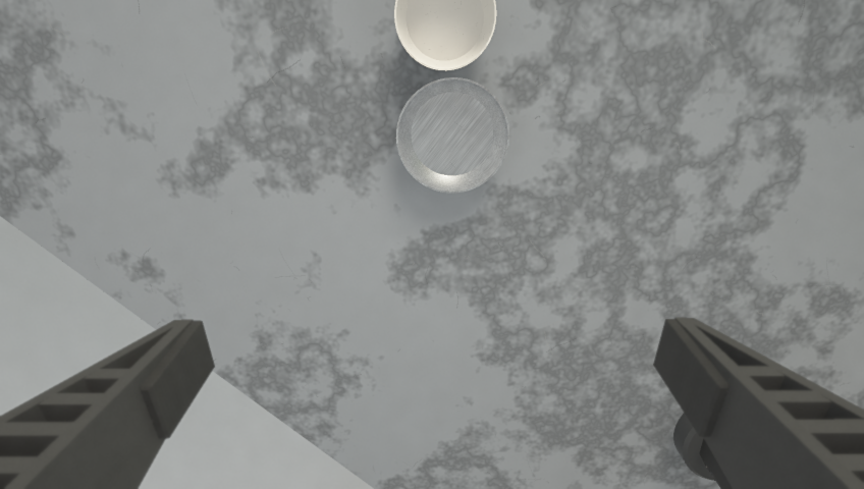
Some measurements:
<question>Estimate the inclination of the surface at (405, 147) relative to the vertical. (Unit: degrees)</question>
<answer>32°.</answer>
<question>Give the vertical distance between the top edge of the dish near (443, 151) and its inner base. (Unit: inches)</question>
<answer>0.5 in.</answer>
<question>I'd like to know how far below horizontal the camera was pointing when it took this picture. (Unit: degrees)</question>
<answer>69°.</answer>
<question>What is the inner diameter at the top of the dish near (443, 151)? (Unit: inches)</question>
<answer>3.0 in.</answer>
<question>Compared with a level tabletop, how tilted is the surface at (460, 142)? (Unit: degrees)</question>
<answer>0°.</answer>
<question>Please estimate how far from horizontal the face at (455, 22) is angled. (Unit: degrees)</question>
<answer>0°.</answer>
